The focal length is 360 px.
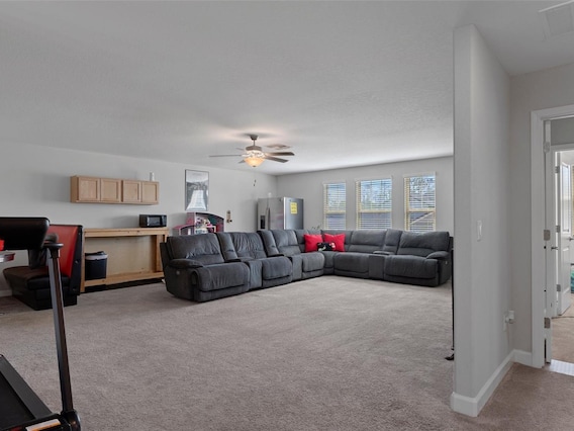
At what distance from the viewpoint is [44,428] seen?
4.43 ft

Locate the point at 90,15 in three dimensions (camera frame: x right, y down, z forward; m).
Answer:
(-1.23, -1.24, 2.25)

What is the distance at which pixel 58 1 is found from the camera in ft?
6.88

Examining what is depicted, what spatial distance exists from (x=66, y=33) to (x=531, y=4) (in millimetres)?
2921

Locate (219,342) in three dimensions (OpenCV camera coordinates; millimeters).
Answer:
(-628, 1184, 3386)

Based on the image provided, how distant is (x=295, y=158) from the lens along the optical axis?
7.42 meters

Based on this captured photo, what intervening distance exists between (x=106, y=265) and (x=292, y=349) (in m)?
4.45

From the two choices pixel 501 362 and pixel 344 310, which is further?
pixel 344 310

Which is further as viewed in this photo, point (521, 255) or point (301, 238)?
point (301, 238)

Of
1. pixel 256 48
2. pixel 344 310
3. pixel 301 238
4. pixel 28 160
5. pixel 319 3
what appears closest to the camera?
pixel 319 3

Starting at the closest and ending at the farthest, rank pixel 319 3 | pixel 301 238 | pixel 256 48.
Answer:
pixel 319 3
pixel 256 48
pixel 301 238

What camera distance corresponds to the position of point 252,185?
31.1 feet

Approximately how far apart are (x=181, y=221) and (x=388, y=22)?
21.3 ft

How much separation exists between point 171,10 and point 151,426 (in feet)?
7.92

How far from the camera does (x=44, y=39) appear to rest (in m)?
2.56

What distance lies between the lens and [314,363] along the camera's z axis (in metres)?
2.89

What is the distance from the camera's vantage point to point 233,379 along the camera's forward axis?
259 centimetres

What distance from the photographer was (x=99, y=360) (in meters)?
2.97

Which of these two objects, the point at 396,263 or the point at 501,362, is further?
the point at 396,263

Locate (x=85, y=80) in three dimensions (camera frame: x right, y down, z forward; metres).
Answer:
(-1.84, -1.23, 3.30)

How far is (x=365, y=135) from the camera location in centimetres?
546

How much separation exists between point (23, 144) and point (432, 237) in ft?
23.9

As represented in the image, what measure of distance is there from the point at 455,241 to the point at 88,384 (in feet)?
8.70
